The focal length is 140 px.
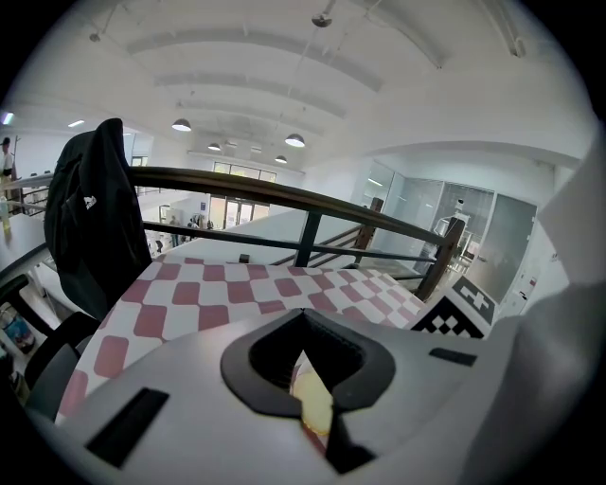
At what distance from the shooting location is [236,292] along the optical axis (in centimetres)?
34.0

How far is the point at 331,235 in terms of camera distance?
218.7 centimetres

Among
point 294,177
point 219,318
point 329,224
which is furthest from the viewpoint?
point 294,177

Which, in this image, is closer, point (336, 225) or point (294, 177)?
point (336, 225)

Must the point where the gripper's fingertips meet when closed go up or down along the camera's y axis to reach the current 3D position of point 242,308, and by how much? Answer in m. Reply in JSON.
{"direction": "down", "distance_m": 0.103}

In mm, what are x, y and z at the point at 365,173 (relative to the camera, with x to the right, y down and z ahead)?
(1436, -1520, 2917)

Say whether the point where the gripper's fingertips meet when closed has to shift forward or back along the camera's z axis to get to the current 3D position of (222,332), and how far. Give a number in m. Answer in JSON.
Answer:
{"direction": "back", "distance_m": 0.050}

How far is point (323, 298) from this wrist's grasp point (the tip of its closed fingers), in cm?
32.0

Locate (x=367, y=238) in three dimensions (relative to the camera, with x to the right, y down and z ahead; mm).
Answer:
(1148, -41, 2348)

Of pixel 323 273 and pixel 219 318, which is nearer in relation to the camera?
pixel 219 318

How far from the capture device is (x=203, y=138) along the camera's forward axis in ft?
14.255

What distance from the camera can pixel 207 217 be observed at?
5.497 m

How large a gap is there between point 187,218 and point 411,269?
8.324 metres

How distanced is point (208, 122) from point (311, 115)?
3.663 m

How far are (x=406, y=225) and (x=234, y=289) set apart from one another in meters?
0.912

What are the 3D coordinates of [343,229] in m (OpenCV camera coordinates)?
(0.657, -0.173, 2.205)

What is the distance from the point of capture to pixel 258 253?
2.141 metres

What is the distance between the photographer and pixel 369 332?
0.206 ft

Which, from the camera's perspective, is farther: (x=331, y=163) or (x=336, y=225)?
(x=331, y=163)

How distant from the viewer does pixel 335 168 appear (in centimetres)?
366.1

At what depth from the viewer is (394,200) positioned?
11.742 ft

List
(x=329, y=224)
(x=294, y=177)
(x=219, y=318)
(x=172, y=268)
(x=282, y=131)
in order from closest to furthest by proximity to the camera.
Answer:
1. (x=219, y=318)
2. (x=172, y=268)
3. (x=329, y=224)
4. (x=282, y=131)
5. (x=294, y=177)

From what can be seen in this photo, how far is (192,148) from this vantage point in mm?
4418

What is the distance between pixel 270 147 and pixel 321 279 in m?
6.347

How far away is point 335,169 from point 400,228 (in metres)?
3.526

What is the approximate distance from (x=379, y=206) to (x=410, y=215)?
80.82 inches

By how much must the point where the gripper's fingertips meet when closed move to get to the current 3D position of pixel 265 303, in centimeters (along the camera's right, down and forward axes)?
(-9.8, 10.4, 22.3)
